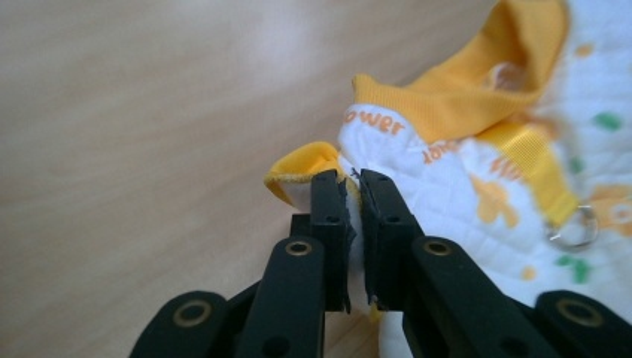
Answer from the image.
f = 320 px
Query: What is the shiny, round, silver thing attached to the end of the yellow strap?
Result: A metal ring
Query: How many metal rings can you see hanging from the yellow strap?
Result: One
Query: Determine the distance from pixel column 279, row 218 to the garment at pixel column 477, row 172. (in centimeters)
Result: Straight line: 8.8 cm.
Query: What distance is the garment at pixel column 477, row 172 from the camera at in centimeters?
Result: Maybe 13.1 cm.
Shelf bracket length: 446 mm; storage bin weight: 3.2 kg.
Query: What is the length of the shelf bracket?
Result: The shelf bracket is 446 mm long.
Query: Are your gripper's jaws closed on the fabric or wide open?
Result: They are closed on the fabric.
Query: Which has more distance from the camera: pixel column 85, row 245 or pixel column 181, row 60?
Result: Pixel column 181, row 60 sits farther back.
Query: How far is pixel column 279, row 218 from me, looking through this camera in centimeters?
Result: It's roughly 15.3 cm from the lens.
